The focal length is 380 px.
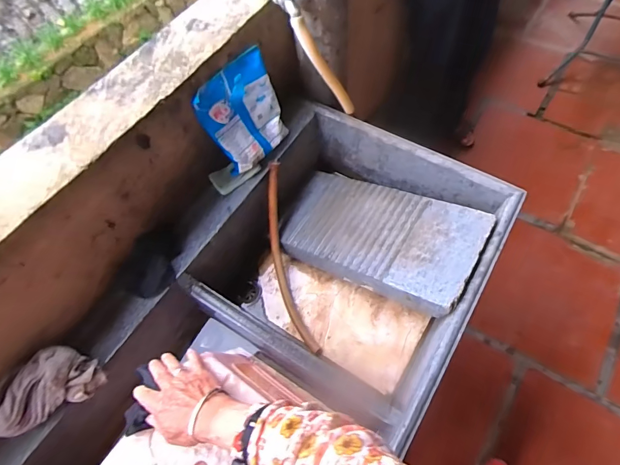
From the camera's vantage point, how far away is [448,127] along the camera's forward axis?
156.8 centimetres

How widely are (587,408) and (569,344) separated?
22.9cm

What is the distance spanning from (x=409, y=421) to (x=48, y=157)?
674mm

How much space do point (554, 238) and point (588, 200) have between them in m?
0.32

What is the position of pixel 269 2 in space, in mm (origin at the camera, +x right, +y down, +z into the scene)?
(-76, -447, 747)

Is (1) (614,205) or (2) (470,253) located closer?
(2) (470,253)

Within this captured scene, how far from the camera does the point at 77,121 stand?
61.8cm

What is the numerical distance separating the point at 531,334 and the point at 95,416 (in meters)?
1.47

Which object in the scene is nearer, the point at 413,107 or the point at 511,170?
the point at 413,107

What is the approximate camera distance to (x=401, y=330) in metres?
0.82

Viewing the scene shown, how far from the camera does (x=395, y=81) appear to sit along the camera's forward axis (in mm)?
1336

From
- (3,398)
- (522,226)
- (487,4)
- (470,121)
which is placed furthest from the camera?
(470,121)

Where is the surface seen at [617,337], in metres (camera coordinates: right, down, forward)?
(1.185, 0.406, 1.399)

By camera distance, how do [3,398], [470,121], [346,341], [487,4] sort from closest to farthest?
[3,398]
[346,341]
[487,4]
[470,121]

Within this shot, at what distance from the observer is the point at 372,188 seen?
874 mm

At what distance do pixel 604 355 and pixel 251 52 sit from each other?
63.79 inches

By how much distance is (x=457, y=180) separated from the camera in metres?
0.80

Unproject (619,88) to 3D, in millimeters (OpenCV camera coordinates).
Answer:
(1731, -807, 2028)

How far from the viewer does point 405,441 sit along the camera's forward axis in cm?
57.7

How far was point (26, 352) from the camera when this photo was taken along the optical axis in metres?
0.65

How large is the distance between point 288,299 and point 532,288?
3.831 feet

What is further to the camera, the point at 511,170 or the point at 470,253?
the point at 511,170

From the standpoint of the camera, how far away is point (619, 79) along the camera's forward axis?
2031mm
